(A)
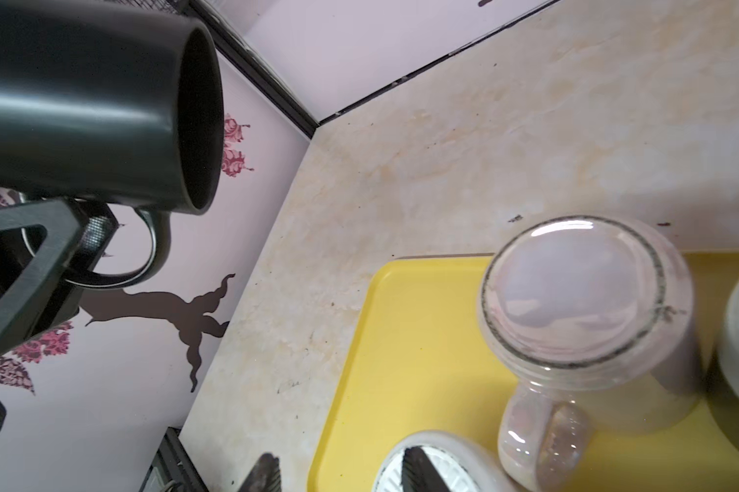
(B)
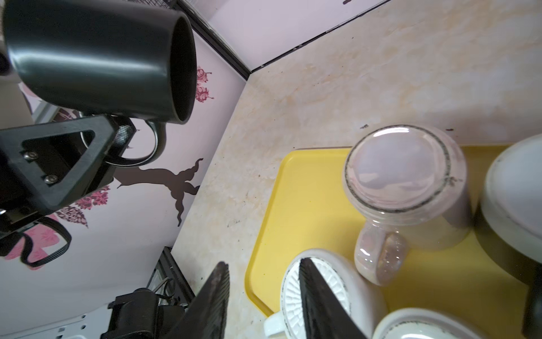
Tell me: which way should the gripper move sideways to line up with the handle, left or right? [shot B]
right
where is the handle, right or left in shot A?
right
